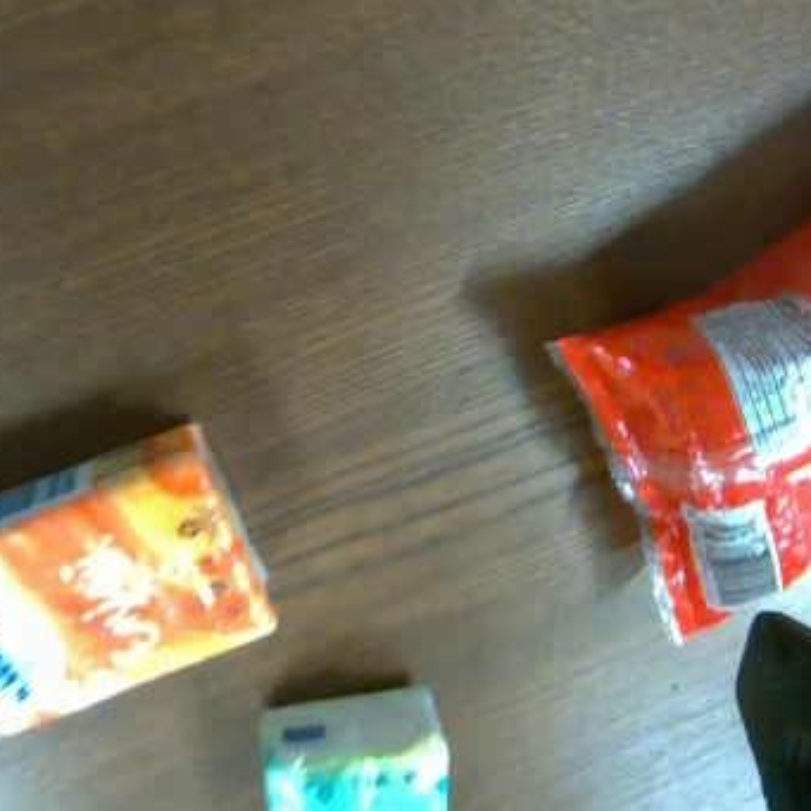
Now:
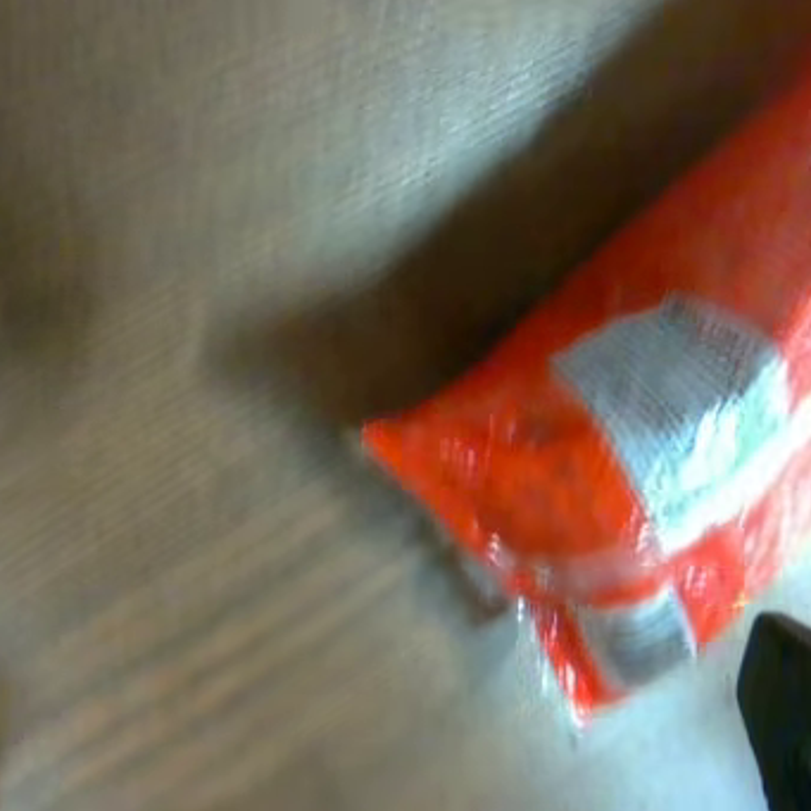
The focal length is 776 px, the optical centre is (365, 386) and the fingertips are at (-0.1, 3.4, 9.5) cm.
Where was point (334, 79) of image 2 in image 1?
[572, 130]
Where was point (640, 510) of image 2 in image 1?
[741, 424]
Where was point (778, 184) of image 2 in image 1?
out of view
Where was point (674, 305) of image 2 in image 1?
[783, 298]
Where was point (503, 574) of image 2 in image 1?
[637, 473]
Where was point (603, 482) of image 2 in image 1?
[716, 398]
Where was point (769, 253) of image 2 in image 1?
out of view
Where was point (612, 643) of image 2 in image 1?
[712, 544]
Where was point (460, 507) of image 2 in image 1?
[616, 406]
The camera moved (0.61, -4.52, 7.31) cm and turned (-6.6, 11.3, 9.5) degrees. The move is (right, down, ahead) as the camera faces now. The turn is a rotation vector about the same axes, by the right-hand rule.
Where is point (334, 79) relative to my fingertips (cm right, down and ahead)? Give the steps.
Match in image 1: (572, 130)
Lens distortion: small
Without the rotation = (572, 130) rotated by (6.6, -11.3, -9.5) degrees = (368, 16)
Disparity in y = 16 - 79 = -63 px
Pixels from centre = 16 - 386 = -370 px
Depth = (focal length · move down - pixels from centre · move ahead) / disparity = (776 · (-4.52) - (-370) · 7.31) / (-63) = (-3507.52 - (-2704.7)) / (-63) = -802.82 / (-63) = 12.7 cm
Right of the camera = (x - centre x) · depth / focal length = (334 - 365) · 12.7 / 776 = -0.5 cm
Down from the camera = (y - centre y) · depth / focal length = (79 - 386) · 12.7 / 776 = -5.0 cm
Offset = (right, down, depth) - fingertips = (-0.5, -5.0, 12.7) - (-0.1, 3.4, 9.5) = (-0.4, -8.4, 3.2) cm
If I closed now, would that point be between the fingertips? no
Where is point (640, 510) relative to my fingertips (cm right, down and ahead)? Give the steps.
Match in image 1: (741, 424)
Lens distortion: small
Without the rotation = (741, 424) rotated by (6.6, -11.3, -9.5) degrees = (562, 289)
Disparity in y = 289 - 510 = -221 px
Pixels from centre = 289 - 386 = -97 px
Depth = (focal length · move down - pixels from centre · move ahead) / disparity = (776 · (-4.52) - (-97) · 7.31) / (-221) = (-3507.52 - (-709.07)) / (-221) = -2798.45 / (-221) = 12.7 cm
Right of the camera = (x - centre x) · depth / focal length = (640 - 365) · 12.7 / 776 = 4.5 cm
Down from the camera = (y - centre y) · depth / focal length = (510 - 386) · 12.7 / 776 = 2.0 cm
Offset = (right, down, depth) - fingertips = (4.5, 2.0, 12.7) - (-0.1, 3.4, 9.5) = (4.6, -1.4, 3.2) cm
If I closed now, would that point be between the fingertips? no
